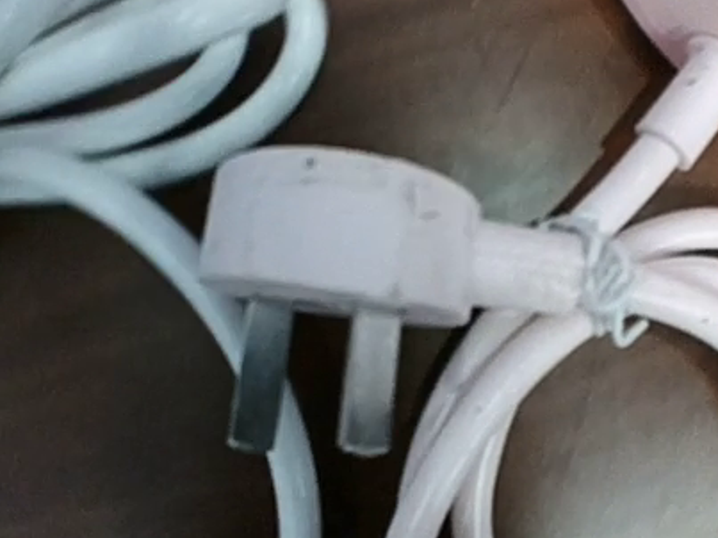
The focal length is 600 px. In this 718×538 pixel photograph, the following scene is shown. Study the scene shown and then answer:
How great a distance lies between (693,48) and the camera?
0.264 feet

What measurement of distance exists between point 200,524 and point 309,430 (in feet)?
0.099

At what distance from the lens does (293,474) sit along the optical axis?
9.1 cm

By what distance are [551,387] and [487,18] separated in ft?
0.213

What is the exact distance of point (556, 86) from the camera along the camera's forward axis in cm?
9.6

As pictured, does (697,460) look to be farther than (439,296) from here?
Yes

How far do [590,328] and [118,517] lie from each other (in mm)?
95

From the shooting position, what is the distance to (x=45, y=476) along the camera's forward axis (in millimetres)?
108

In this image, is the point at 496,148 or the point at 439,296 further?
the point at 496,148

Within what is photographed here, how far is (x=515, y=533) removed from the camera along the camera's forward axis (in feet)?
0.328

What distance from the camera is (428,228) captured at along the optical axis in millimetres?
66

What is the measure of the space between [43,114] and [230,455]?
2.89 inches

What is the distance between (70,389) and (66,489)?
22 mm

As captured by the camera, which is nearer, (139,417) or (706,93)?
(706,93)

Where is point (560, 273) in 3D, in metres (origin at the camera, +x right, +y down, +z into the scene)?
(0.026, 0.000, 0.075)

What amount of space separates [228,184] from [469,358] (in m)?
0.045

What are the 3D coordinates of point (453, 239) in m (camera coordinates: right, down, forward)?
(0.011, -0.003, 0.068)

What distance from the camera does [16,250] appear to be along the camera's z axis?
106 mm

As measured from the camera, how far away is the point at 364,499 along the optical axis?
10.2 centimetres

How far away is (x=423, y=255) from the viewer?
6.6 cm

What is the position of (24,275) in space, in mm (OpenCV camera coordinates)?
(-66, 1, 106)
